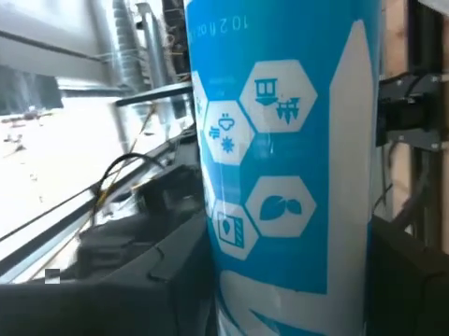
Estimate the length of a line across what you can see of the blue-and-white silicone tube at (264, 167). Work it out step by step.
Physical size ≈ 4.1 cm
Edges: (203, 167), (369, 167)
Apparent size = 369 − 203 = 166 px
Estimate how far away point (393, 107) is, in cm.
50.5
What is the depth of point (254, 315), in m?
0.078
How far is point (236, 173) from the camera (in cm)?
7.1
